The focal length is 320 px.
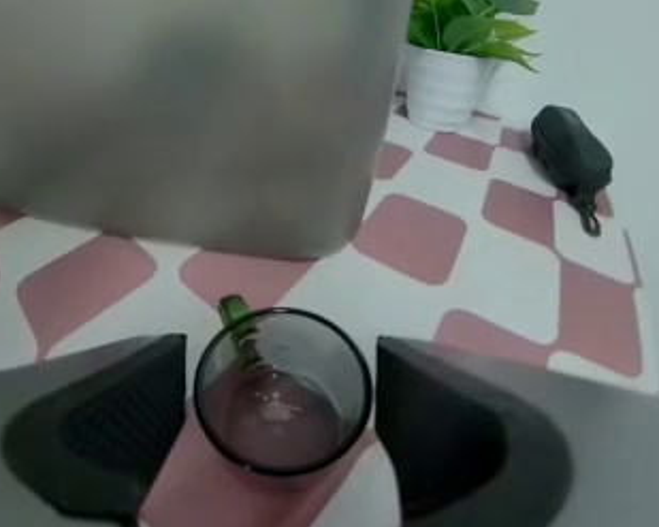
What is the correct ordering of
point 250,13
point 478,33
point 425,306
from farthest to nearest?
point 478,33, point 425,306, point 250,13

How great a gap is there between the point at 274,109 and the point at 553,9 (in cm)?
43.1

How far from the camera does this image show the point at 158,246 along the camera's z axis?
189 millimetres

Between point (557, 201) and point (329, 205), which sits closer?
point (329, 205)

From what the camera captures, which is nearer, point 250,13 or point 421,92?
point 250,13

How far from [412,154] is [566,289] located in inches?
7.16

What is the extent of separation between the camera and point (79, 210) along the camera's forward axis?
0.17 meters

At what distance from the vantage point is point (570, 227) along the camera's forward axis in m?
0.25

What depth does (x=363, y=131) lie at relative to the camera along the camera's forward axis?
0.14 meters

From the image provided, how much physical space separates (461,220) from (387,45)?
0.16m

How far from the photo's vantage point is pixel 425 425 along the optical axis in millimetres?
78

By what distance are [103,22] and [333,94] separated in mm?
103

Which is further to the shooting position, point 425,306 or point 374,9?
point 425,306

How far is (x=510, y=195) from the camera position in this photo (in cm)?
27.5

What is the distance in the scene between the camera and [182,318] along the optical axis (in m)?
0.16

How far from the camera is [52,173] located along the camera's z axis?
0.15m

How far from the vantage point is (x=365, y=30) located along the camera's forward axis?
4.02 inches

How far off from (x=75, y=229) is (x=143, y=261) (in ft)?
0.23

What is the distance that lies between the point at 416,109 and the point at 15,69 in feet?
1.24

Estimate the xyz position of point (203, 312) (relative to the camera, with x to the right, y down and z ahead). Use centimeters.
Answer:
(-6.5, 2.8, 16.4)

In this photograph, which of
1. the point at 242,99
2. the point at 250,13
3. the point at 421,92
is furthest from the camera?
the point at 421,92

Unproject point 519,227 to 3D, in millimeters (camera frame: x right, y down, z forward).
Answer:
(151, -23, 244)

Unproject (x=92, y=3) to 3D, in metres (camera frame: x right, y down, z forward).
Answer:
(-0.094, -0.100, 0.078)
